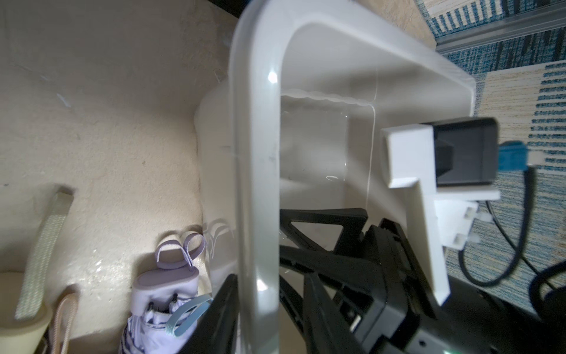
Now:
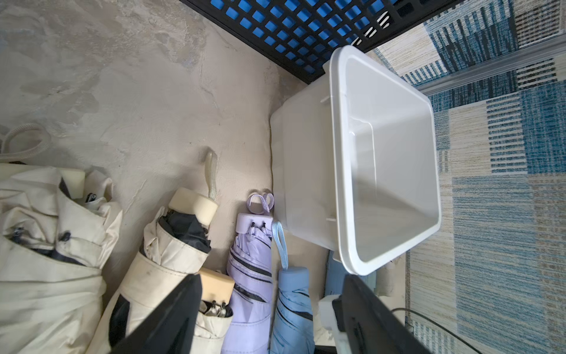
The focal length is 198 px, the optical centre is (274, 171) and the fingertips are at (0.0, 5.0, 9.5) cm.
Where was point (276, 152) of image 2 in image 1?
[204, 174]
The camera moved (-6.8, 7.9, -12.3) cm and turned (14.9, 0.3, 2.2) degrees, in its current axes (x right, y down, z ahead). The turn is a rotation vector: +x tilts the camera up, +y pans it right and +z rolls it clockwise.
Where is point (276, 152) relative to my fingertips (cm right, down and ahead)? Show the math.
In image 1: (204, 174)
Lens distortion: small
Without the rotation = (204, 174) rotated by (-14.9, -0.3, -2.2) degrees = (201, 230)
Parallax in y = 230 - 152 = 78 px
Pixels from centre = 230 - 171 = 59 px
Depth = (focal length * move down - pixels from centre * move ahead) / parallax = (198 * 7.9 - 59 * (-12.3)) / 78 = (1564.2 - (-725.7)) / 78 = 2289.9 / 78 = 29.4 cm
Right of the camera: about 0.4 cm
Down from the camera: about -2.7 cm
Offset = (right, down, depth) - fingertips = (0.4, -2.7, 29.4) - (0.0, 5.0, 9.5) = (0.4, -7.7, 19.9) cm
Between the fingers? no
